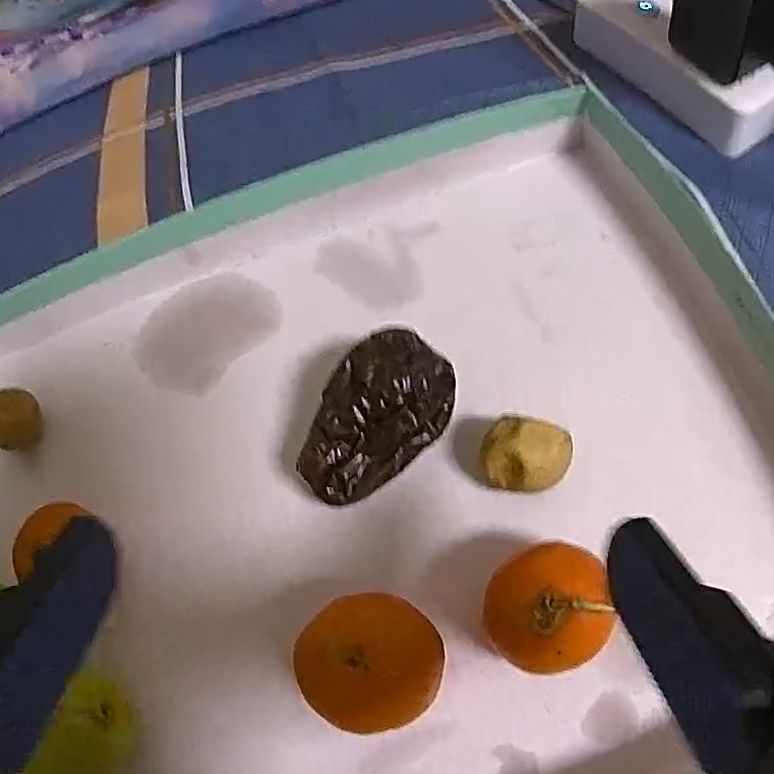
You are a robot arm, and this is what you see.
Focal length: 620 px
Which of the dark wrinkled fruit at (390, 396) or the power strip at (621, 23) has the larger y coordinate if y increases upward in the image?
A) the power strip
B) the dark wrinkled fruit
A

Sweeping the orange at (367, 662) away from the power strip at (621, 23) means moving it which way in the image, left or right?
A) left
B) right
A

Turn the photo upside down with a half-turn. Is the dark wrinkled fruit at (390, 396) then to the left or right of the green fruit at (91, 735)?
A) left
B) right
A

The green fruit at (91, 735) never gets reached by a sideways scan starting at the image centre if the scan goes which way, right or left?
A) left
B) right
B

Suppose someone stood far beyond both objects, looking straight back toward the camera. Which would be farther from them, the power strip at (621, 23) or the dark wrinkled fruit at (390, 396)?
A) the dark wrinkled fruit
B) the power strip
A

